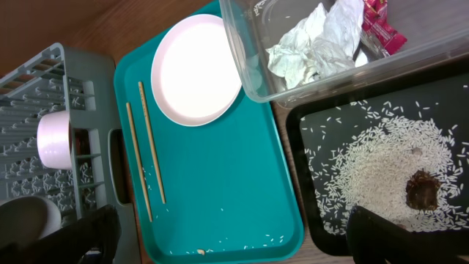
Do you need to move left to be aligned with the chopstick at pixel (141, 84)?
yes
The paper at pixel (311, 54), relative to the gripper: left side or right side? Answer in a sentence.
To line up with the paper at pixel (311, 54), the gripper must shift right.
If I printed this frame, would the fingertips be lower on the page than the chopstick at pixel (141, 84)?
Yes.
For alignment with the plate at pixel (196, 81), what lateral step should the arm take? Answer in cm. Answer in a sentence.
Relative to the jaws, the side-to-side position of the plate at pixel (196, 81) is 6.5 centimetres to the left.
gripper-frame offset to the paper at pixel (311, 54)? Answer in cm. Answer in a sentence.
In the end effector's own frame, reaching the paper at pixel (311, 54) takes a move of 9.7 centimetres to the right, 3.5 centimetres up and 23.6 centimetres forward.
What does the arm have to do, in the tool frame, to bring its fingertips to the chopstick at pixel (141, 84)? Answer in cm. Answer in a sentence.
The hand-frame displacement from the fingertips to the chopstick at pixel (141, 84) is 18.3 centimetres to the left, 4.0 centimetres down and 39.2 centimetres forward.
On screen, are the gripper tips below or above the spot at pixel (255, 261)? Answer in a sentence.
The gripper tips appear above the spot at pixel (255, 261) in the camera image.
